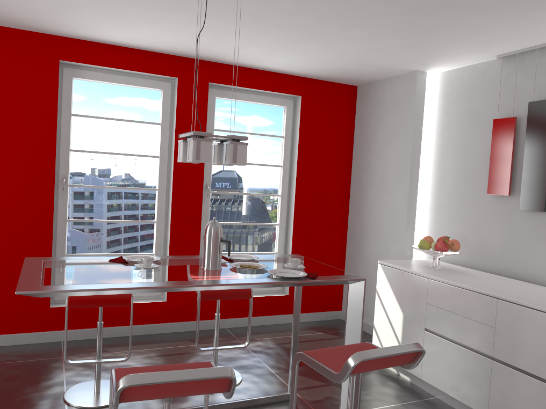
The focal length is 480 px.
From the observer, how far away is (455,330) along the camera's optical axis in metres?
3.27

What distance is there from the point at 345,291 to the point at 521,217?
219 cm

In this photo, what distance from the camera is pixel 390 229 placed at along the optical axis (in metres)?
4.66

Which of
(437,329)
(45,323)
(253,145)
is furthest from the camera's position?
(253,145)

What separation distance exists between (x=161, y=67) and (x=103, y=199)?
1314mm

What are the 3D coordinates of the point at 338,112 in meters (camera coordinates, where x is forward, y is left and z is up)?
(5.17, -0.71, 1.00)

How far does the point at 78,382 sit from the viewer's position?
3350 mm

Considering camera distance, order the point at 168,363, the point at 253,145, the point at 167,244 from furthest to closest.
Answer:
the point at 253,145
the point at 167,244
the point at 168,363

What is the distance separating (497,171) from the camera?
3742 mm

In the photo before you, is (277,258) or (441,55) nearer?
(277,258)

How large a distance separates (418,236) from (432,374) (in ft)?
4.91

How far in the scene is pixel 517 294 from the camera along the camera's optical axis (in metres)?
3.01

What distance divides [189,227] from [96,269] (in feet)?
7.07

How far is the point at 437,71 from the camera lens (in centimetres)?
440

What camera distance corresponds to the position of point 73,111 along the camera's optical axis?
417 centimetres

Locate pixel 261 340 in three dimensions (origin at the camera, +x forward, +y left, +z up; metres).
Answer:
(4.47, 0.11, -1.28)

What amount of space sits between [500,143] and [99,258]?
305 cm

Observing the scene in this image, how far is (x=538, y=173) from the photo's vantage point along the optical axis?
3429 millimetres

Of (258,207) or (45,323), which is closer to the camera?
(45,323)

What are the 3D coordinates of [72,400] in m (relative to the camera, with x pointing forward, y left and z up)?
(3.07, 1.29, -1.26)

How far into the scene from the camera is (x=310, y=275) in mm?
2606

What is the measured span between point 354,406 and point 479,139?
2.58m

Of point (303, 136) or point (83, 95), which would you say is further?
point (303, 136)
